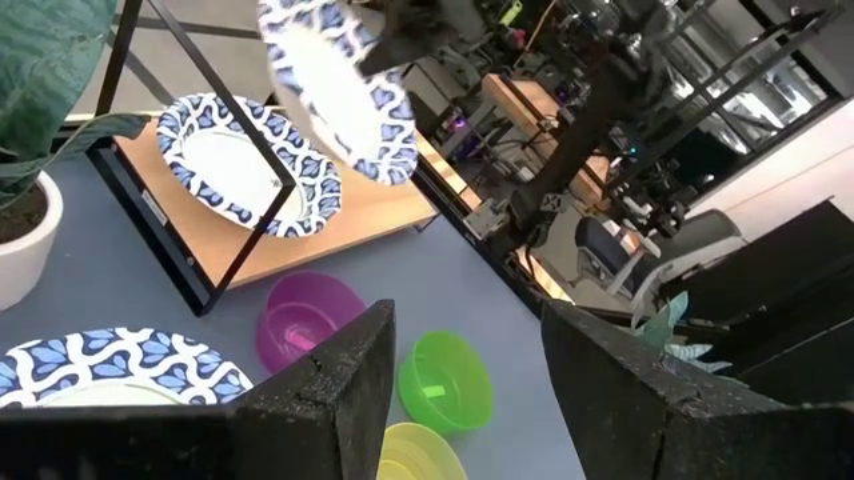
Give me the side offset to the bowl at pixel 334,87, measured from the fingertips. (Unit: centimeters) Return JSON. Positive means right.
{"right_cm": -10.5}
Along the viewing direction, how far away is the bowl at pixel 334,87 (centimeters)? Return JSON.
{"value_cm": 41.5}
